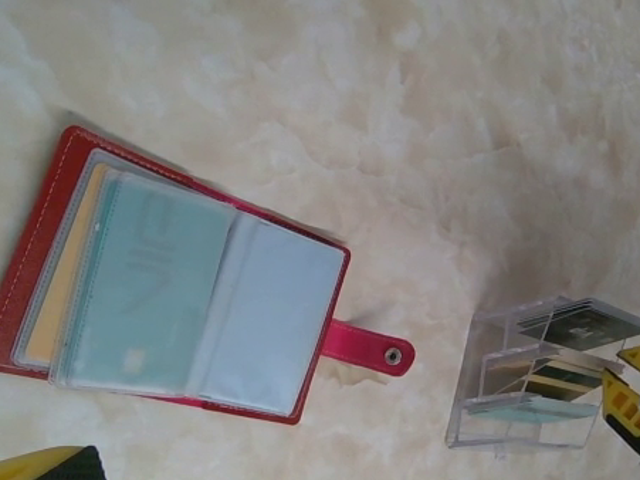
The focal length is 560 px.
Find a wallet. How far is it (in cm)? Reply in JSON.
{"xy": [151, 284], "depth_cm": 25.0}
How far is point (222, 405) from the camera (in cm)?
28.1
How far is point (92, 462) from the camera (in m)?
0.09
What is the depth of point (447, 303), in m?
0.39
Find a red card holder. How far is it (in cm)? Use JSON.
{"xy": [375, 351], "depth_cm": 32.6}
